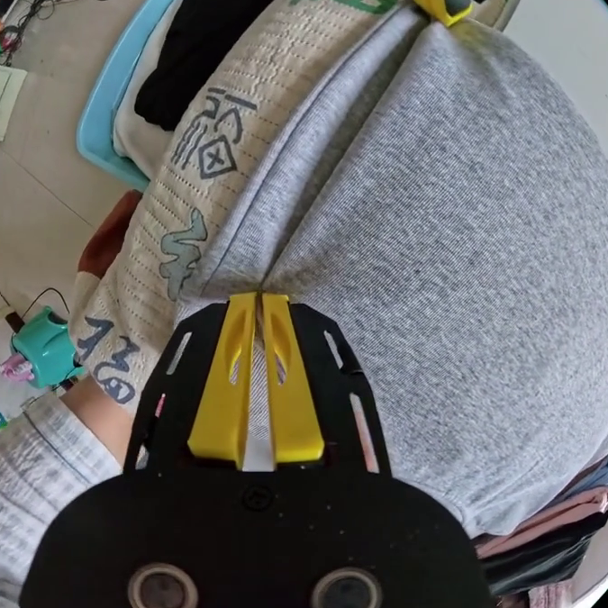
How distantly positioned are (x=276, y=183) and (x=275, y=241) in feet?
0.094

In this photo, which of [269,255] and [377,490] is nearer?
[377,490]

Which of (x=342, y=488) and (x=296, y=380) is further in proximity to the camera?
(x=296, y=380)

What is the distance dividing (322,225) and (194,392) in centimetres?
9.0

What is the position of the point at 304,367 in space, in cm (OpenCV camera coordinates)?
(0.0, 2.1, 8.4)

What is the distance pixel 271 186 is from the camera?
0.112 m

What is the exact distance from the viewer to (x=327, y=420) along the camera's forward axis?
0.068m

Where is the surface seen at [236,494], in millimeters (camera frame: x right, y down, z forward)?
(-13, 41, 44)

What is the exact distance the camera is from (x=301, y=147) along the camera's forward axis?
0.105m

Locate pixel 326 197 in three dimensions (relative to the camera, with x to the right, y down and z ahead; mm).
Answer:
(11, -49, 113)

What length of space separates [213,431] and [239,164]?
11.9 centimetres

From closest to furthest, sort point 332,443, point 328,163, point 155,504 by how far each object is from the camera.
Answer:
point 155,504, point 332,443, point 328,163

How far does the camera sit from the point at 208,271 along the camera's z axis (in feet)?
0.420

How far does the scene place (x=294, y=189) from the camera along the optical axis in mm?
114

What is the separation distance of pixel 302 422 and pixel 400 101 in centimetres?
13.9

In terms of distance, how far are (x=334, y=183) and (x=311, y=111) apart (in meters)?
0.036

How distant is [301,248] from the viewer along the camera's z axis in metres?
0.122

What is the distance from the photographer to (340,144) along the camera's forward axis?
10.8 centimetres

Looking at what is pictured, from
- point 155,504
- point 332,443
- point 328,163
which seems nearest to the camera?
point 155,504

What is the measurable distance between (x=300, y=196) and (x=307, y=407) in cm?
9.3

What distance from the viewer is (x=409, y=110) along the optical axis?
0.313ft

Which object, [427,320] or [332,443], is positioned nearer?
[332,443]

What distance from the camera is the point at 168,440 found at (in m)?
0.055
